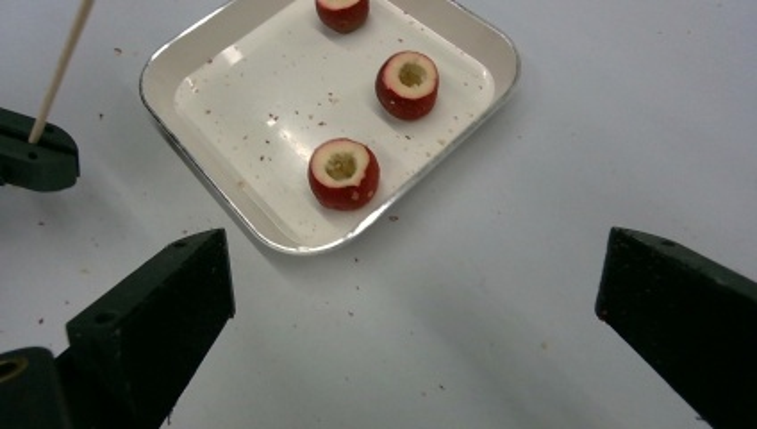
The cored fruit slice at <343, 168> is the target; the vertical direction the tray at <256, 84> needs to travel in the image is down.
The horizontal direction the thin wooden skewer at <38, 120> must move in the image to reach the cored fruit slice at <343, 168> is right.
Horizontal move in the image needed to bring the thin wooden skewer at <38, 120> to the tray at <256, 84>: right.
